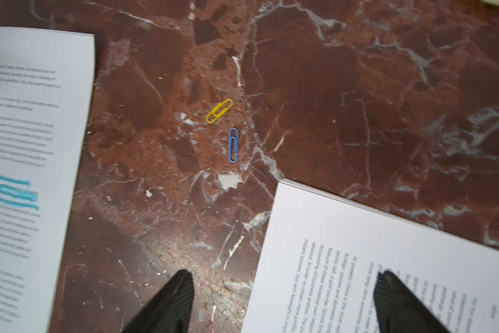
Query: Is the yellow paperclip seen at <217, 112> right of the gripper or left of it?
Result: Left
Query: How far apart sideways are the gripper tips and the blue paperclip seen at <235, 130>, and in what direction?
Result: 4.3 centimetres to the left
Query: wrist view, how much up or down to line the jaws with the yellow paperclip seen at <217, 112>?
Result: 0.7 centimetres up
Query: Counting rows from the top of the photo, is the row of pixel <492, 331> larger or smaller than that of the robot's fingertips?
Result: Larger
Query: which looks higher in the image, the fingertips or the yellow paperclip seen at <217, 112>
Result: The yellow paperclip seen at <217, 112>
